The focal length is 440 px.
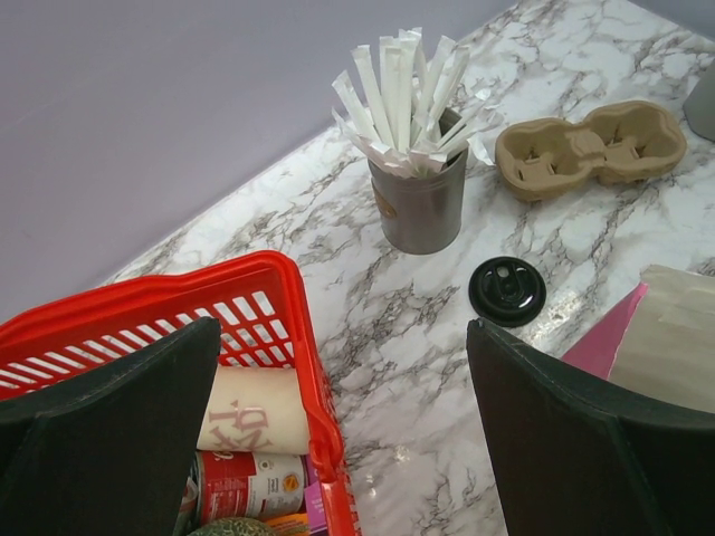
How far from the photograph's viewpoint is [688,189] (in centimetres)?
55.2

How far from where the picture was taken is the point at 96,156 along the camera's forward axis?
508 millimetres

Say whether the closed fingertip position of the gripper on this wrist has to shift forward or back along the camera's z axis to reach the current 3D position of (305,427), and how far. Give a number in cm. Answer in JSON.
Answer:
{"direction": "forward", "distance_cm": 23.5}

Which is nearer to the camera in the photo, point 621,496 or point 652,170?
point 621,496

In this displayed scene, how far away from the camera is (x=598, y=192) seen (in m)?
0.569

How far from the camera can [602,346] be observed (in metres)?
0.259

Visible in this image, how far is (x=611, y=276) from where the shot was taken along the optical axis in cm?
51.9

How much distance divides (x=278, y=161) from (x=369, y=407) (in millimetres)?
396

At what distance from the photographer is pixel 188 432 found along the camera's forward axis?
12.2cm

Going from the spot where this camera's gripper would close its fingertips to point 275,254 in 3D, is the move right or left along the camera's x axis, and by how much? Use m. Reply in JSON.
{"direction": "left", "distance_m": 0.055}

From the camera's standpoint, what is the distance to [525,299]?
505 millimetres

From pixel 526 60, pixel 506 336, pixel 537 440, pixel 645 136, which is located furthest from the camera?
pixel 526 60

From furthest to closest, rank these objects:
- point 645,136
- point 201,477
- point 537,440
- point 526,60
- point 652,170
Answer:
point 526,60, point 645,136, point 652,170, point 201,477, point 537,440

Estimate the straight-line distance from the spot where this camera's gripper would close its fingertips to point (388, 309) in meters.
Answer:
0.397

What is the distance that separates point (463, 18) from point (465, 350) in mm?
547

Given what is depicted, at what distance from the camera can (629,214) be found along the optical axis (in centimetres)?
54.9

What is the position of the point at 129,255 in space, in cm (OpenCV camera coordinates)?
(-33.7, -2.7, 63.4)

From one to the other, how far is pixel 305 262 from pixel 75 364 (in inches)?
11.39

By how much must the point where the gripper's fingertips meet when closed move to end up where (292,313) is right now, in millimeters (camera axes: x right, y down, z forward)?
(-39, 8, 141)

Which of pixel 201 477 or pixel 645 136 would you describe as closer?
pixel 201 477

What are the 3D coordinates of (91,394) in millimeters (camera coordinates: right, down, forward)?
(-51, 23, 82)

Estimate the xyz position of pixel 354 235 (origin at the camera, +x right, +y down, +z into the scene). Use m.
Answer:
(-0.008, -0.052, 0.598)

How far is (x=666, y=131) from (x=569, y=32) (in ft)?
0.919

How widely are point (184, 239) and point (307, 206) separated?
0.187 m

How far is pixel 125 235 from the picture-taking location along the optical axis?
609 millimetres

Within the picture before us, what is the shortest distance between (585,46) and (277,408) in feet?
2.323

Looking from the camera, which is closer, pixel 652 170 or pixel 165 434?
pixel 165 434
